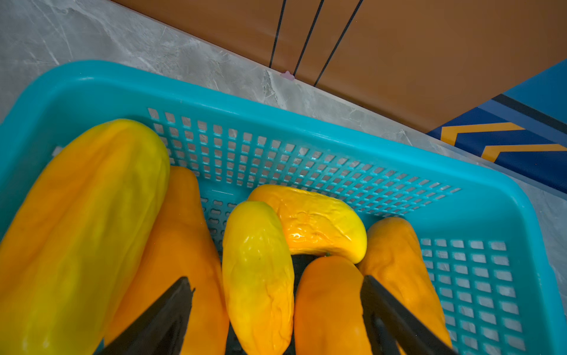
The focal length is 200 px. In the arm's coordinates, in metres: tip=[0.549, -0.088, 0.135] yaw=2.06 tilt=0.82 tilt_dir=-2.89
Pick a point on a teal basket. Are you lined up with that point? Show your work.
Teal basket: pixel (247, 144)
Spot straight below the gripper: (266, 277)
Offset right in the picture ≈ -0.015 m
Offset up in the picture ≈ 0.084 m
Picture right, in the arm's axes = (cos(yaw), sin(yaw)) = (cos(2.06), sin(2.06)) = (-0.470, 0.883)
Picture up, in the arm's axes = (-sin(yaw), cos(yaw)) = (-0.883, -0.470)
Move = offset right × picture right + offset up × picture up = -0.015 × (-0.470, 0.883) + 0.084 × (-0.883, -0.470) = (-0.067, -0.053) m
New position = tip + move = (0.549, -0.088) + (-0.067, -0.053) = (0.482, -0.141) m
Distance to move = √((-0.067)² + (-0.053)²) = 0.085 m
Lined up (within 0.02 m)? 0.085 ≥ 0.02, so no
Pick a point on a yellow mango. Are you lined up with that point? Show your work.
Yellow mango: pixel (257, 256)
Spot straight below the gripper: (266, 277)
Offset right in the picture ≈ -0.006 m
Offset up in the picture ≈ 0.011 m
Picture right, in the arm's axes = (cos(yaw), sin(yaw)) = (cos(2.06), sin(2.06)) = (-0.470, 0.883)
Picture up, in the arm's axes = (-sin(yaw), cos(yaw)) = (-0.883, -0.470)
Move = offset right × picture right + offset up × picture up = -0.006 × (-0.470, 0.883) + 0.011 × (-0.883, -0.470) = (-0.007, -0.010) m
New position = tip + move = (0.549, -0.088) + (-0.007, -0.010) = (0.542, -0.098) m
Distance to move = √((-0.007)² + (-0.010)²) = 0.012 m
Lined up (within 0.02 m)? 0.012 < 0.02, so yes
